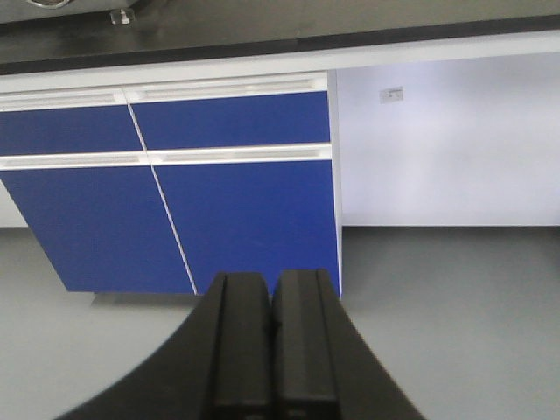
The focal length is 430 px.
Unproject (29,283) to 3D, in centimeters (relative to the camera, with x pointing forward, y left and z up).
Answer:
(141.0, 78.3, -29.9)

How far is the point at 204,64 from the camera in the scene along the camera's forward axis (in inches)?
29.63

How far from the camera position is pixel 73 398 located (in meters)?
1.055

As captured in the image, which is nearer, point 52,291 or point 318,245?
point 318,245

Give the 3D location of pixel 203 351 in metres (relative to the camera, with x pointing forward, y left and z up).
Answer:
(0.080, 0.012, -0.030)

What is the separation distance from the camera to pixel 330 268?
1.033 m

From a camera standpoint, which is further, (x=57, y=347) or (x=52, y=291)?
(x=52, y=291)

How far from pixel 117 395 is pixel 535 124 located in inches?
49.58

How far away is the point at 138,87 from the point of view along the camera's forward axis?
0.820 m

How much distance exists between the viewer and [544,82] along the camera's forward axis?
1.031m

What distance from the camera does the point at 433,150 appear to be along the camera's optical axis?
118.4 centimetres

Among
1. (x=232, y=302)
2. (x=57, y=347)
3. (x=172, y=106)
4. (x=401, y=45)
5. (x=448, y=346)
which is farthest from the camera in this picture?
(x=57, y=347)

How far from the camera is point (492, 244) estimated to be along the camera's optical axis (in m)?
1.283

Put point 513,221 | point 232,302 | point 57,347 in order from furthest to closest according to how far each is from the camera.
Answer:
point 513,221, point 57,347, point 232,302

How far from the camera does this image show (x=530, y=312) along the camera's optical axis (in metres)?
1.090

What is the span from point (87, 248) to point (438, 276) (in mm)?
953

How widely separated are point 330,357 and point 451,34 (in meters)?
0.690

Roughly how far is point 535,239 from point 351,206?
536mm

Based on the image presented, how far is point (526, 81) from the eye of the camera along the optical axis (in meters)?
1.036

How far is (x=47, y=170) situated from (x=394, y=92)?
848 millimetres

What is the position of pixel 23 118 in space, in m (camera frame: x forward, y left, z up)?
(0.904, 0.515, 0.152)

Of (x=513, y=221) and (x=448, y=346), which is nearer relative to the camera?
(x=448, y=346)

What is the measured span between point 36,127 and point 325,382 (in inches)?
39.01
